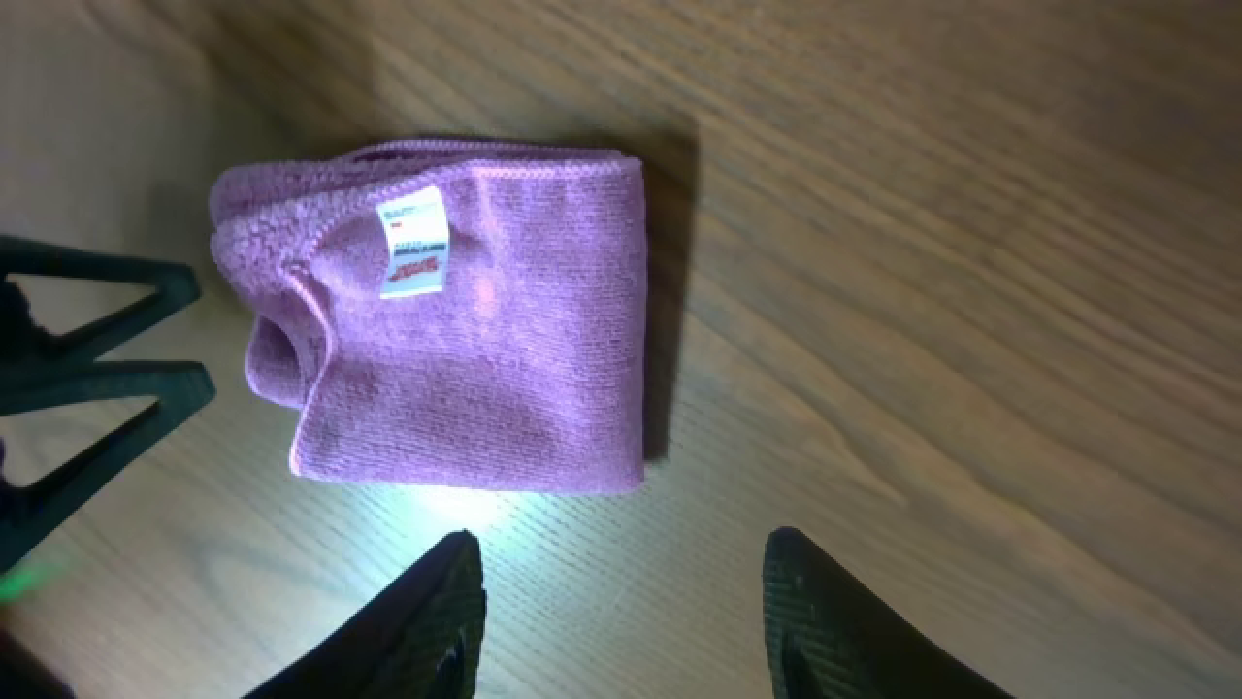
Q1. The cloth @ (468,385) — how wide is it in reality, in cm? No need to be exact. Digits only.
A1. 14

